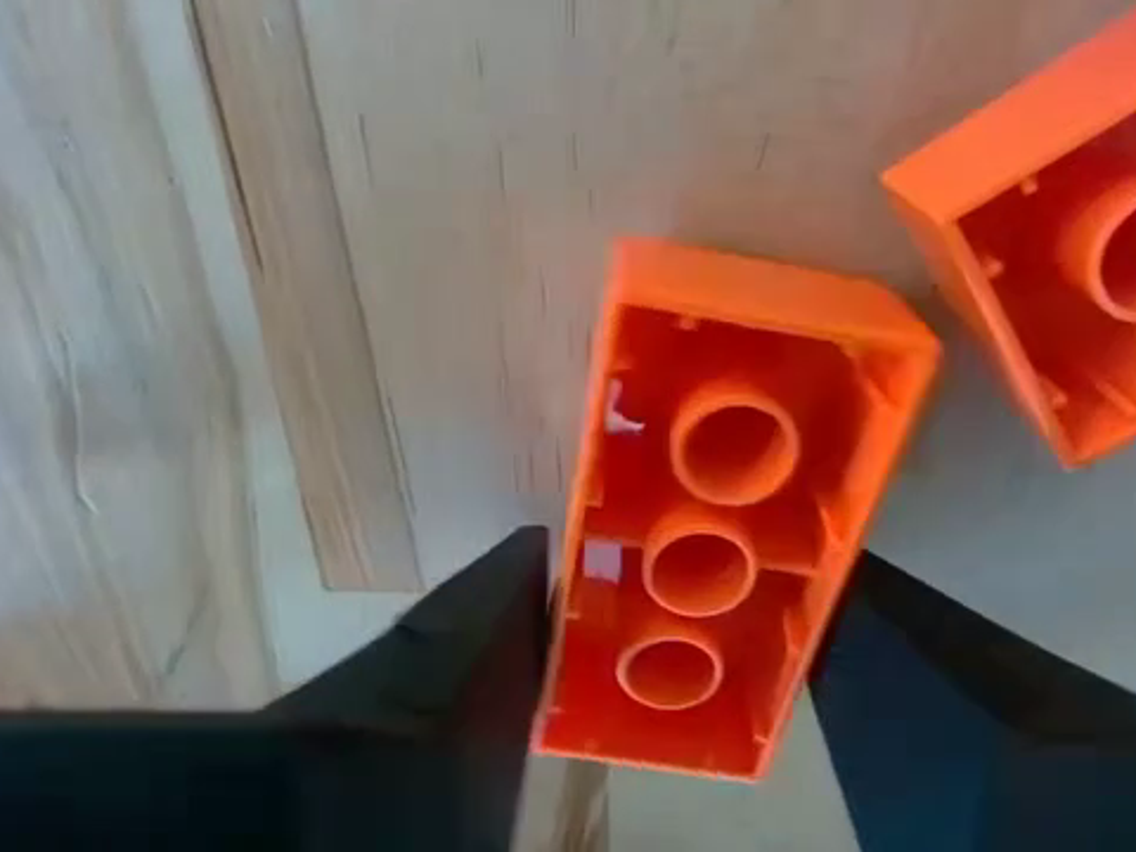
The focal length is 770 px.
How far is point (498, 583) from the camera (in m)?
0.085
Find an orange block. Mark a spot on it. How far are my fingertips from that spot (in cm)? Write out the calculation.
Where the fingertips would meet: at (679, 566), depth ≈ 11.0 cm
Orange block: at (763, 358), depth ≈ 8.1 cm
Forward = object depth - fingertip depth = 8.1 - 11.0 = -2.9 cm
Right of the fingertips ≈ 0.6 cm
Down from the fingertips ≈ -2.7 cm
Distance = sqrt(forward^2 + right^2 + down^2) = sqrt((-2.9)^2 + 0.6^2 + (-2.7)^2) = 4.0 cm
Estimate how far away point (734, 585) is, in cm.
8.3
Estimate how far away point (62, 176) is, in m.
0.092
